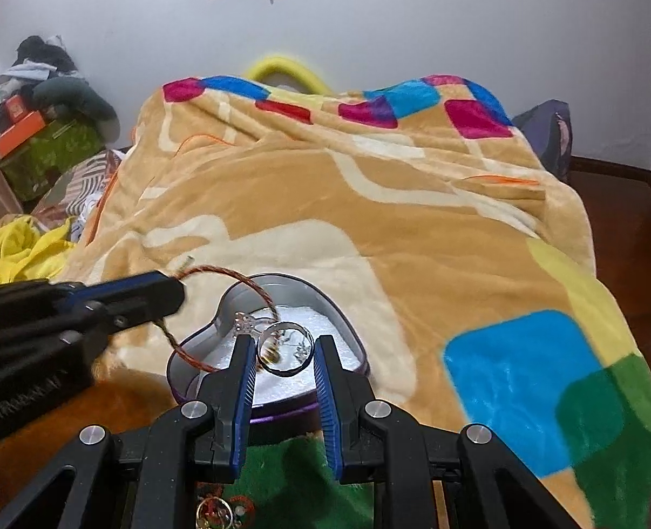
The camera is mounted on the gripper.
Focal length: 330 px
Which is the more distant of pixel x=424, y=173 and pixel x=26, y=275?
pixel x=26, y=275

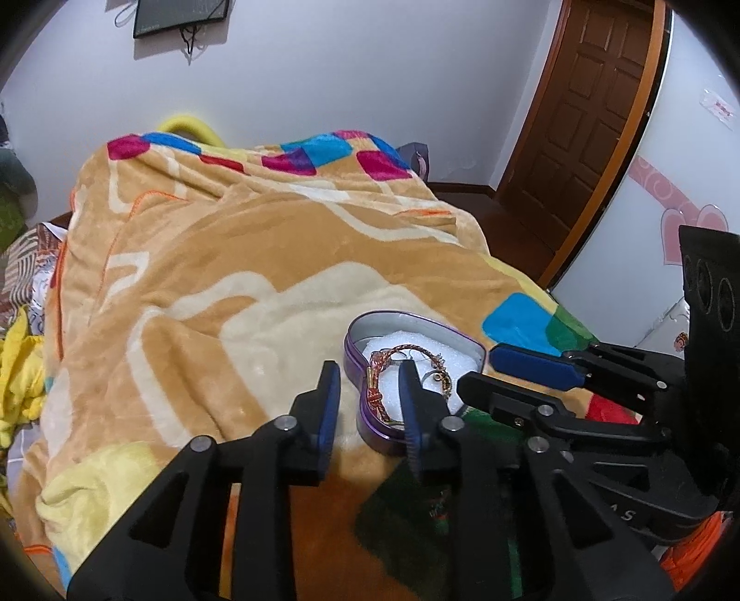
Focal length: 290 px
Which is the more distant of pixel x=324, y=179 and pixel x=186, y=257?
pixel x=324, y=179

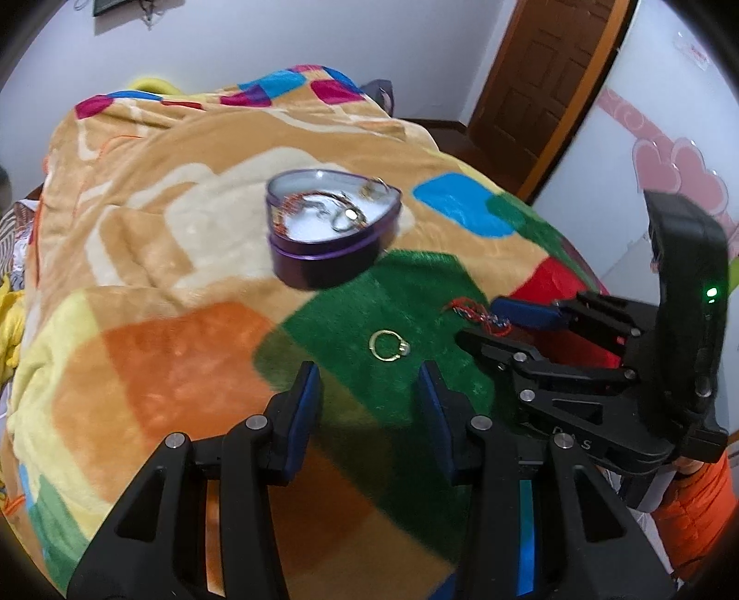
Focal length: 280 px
Which is the more distant of pixel x=236, y=329 and pixel x=520, y=284?
pixel x=520, y=284

